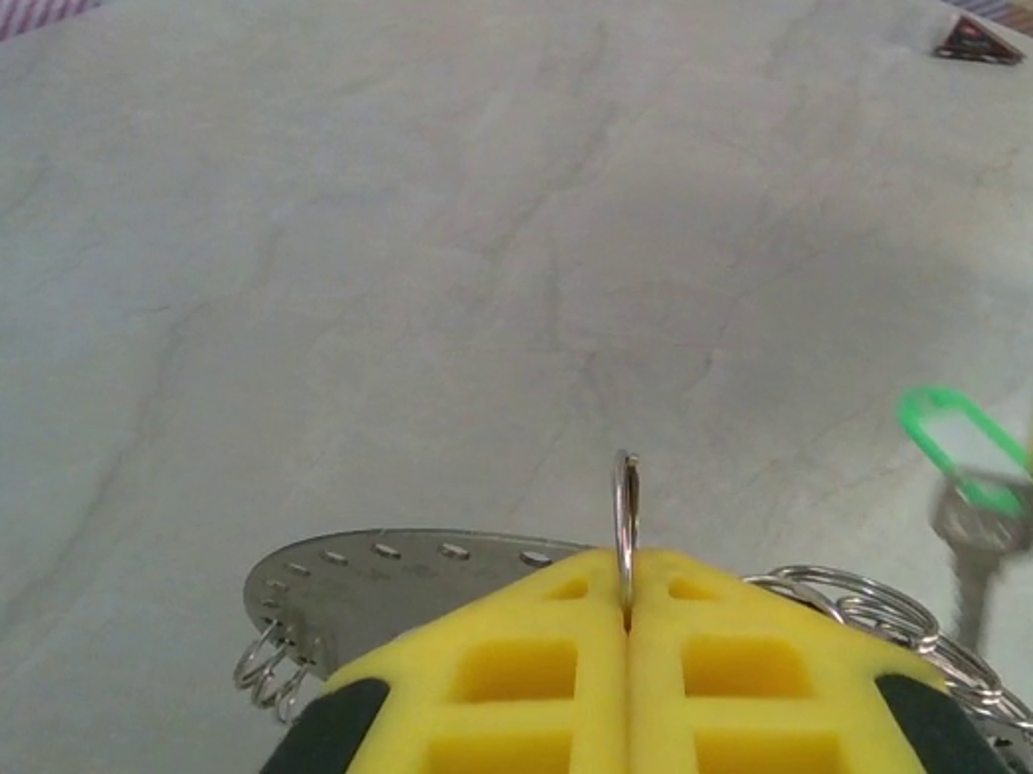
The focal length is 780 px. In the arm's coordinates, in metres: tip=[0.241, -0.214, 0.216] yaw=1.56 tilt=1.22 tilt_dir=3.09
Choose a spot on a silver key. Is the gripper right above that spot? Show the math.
Silver key: pixel (982, 537)
Going straight down, the gripper lands: below the picture
Error right in the picture ≈ 0.097 m
Error up in the picture ≈ 0.051 m
Picture right, in the arm's axes = (cos(yaw), sin(yaw)) = (cos(1.56), sin(1.56)) = (0.011, 1.000)
Picture up, in the arm's axes = (-sin(yaw), cos(yaw)) = (-1.000, 0.011)
Move = error right × picture right + error up × picture up = 0.097 × (0.011, 1.000) + 0.051 × (-1.000, 0.011) = (-0.050, 0.098) m
Target = tip + move = (0.241, -0.214) + (-0.050, 0.098) = (0.191, -0.116) m
Length of the move = √((-0.050)² + 0.098²) = 0.110 m
Lined up (within 0.02 m)? 0.110 ≥ 0.02, so no
